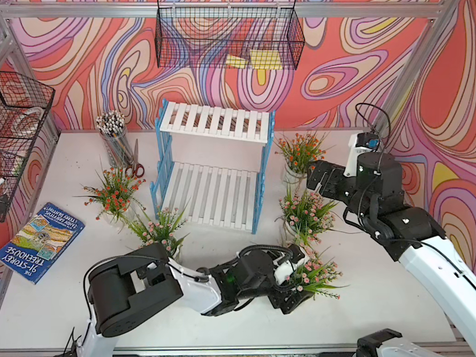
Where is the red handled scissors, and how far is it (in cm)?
(136, 170), 111.1 cm
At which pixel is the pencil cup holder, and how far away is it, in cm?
(110, 124), 98.6 cm
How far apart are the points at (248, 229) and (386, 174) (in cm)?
48.3
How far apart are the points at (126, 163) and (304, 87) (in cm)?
64.8
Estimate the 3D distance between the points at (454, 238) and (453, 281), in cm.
54.6
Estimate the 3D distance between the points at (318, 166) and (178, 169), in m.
0.520
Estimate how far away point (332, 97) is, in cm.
117.3
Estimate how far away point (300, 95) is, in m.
1.169
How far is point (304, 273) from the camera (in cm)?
73.2
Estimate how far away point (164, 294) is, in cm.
49.5
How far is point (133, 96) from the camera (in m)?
1.157
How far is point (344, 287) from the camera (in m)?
0.714
